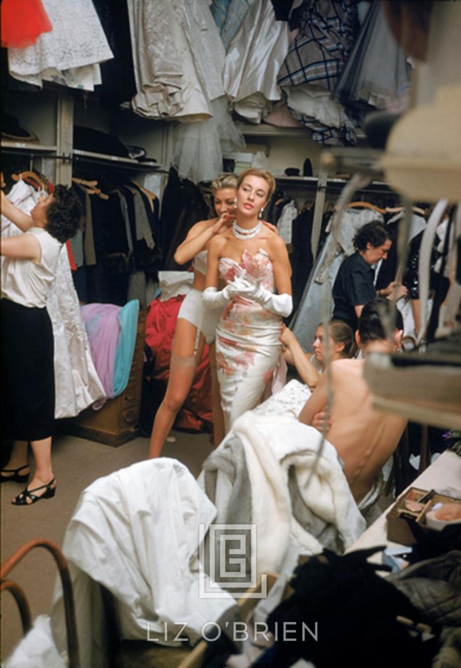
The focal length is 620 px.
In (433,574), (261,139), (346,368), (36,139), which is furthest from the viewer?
(261,139)

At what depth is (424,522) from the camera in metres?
1.16

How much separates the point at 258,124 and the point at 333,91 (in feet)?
1.69

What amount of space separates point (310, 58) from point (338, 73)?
154 mm

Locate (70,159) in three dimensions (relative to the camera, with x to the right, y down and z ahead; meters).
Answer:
(-0.55, -0.60, 2.15)

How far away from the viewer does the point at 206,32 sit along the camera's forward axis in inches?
106

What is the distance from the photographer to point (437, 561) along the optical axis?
0.99 metres

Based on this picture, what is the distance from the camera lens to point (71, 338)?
203 centimetres

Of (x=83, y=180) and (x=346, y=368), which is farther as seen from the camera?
(x=83, y=180)

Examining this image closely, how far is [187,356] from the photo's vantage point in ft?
6.68

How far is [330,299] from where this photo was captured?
276cm

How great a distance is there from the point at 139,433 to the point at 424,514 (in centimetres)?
110

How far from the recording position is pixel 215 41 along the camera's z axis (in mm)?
2770

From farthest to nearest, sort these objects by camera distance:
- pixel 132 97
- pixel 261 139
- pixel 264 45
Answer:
pixel 261 139, pixel 264 45, pixel 132 97

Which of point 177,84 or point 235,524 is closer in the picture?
point 235,524

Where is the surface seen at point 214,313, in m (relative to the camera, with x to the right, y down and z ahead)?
(-0.05, -0.07, 2.00)

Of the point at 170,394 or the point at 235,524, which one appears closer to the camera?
the point at 235,524

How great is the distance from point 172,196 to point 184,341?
49.0 inches

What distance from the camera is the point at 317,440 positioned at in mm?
1166

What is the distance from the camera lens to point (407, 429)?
1.94 metres

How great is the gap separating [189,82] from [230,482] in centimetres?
197

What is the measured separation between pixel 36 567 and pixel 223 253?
1099mm

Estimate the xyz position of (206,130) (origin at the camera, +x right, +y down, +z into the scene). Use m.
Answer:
(-0.11, -0.94, 2.87)
